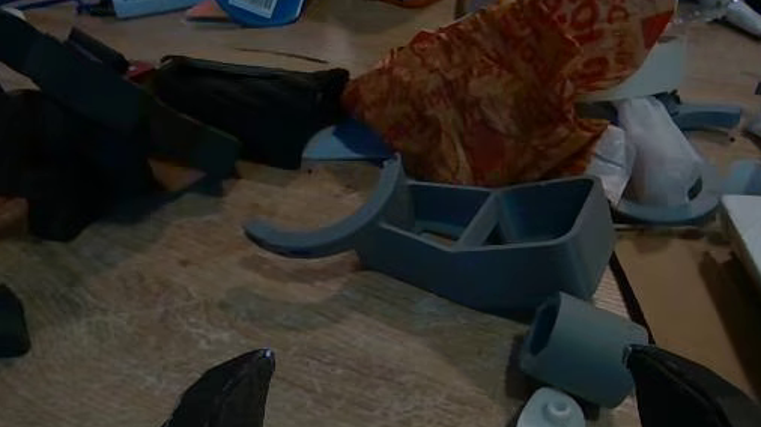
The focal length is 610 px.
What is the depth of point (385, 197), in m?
0.224
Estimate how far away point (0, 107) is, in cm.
22.6
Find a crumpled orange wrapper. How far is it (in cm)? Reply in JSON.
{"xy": [525, 69], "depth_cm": 24.8}
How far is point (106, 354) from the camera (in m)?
0.211
